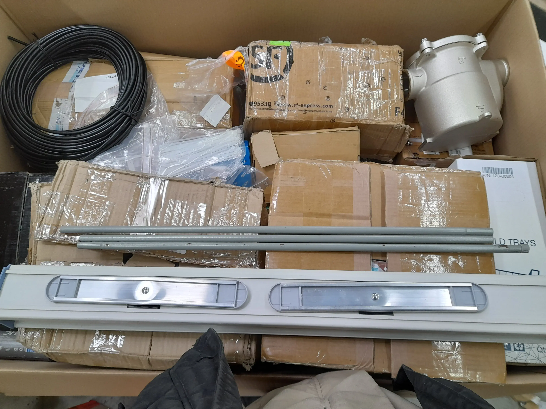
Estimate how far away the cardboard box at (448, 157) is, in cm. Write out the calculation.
Edges: (397, 154), (493, 154)
Real size ≈ 25.2 cm
Size in pixels = 493 - 397 = 96 px
Focal length ≈ 390 px
Distance = focal length × real size / size in pixels = 390 × 25.2 / 96 = 102.4 cm
